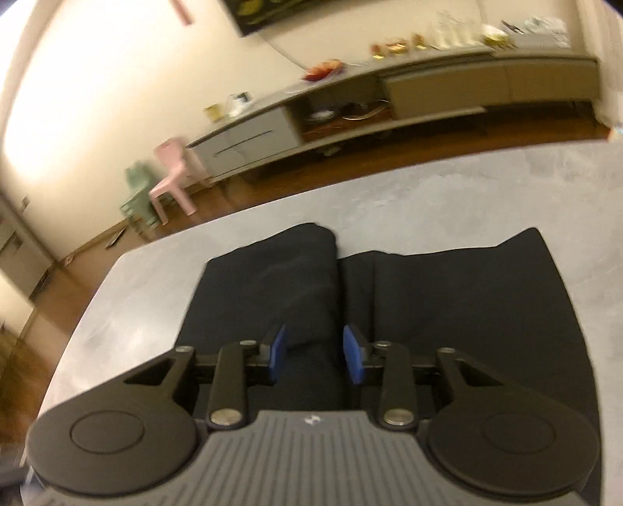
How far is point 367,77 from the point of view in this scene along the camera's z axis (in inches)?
46.51

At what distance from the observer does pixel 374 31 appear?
3.687 ft

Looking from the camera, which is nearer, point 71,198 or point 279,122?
point 279,122

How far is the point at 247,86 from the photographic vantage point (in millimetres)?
1528

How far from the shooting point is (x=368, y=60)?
1249mm

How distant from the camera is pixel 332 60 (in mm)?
1265

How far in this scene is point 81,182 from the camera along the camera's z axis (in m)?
2.458

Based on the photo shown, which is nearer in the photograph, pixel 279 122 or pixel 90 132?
pixel 279 122

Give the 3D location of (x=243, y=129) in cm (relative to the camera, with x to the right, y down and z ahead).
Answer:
(-36.7, -71.6, 141.1)

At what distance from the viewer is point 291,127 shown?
1.354 metres

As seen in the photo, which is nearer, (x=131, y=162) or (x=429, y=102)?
(x=429, y=102)

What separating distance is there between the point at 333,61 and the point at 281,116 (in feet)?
1.392

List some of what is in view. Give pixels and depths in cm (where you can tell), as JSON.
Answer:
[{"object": "garment", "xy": [296, 280]}, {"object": "green chair", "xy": [136, 195]}, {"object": "pink chair", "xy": [171, 175]}, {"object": "long grey sideboard", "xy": [351, 109], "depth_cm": 136.5}]

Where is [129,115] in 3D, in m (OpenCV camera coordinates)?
(-1.481, -1.195, 1.774)

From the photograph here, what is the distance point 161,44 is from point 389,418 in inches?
85.87

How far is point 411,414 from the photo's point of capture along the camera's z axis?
55 mm

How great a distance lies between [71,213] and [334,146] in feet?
12.359

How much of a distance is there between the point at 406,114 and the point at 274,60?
2.754 feet
